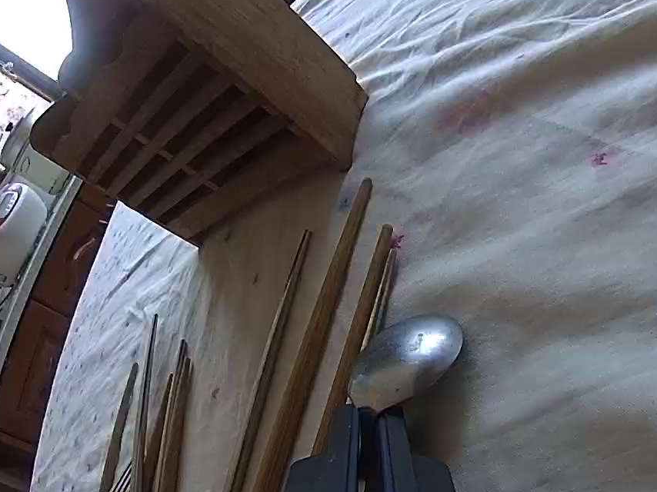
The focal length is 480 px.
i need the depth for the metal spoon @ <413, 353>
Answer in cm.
I'd say 11.9 centimetres.
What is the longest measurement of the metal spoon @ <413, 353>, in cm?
I make the metal spoon @ <413, 353> about 3.4 centimetres.
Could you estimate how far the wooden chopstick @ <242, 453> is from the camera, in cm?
Looks like 16.5 centimetres.
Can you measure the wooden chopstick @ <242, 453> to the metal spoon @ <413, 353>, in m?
Somewhere around 0.086 metres.
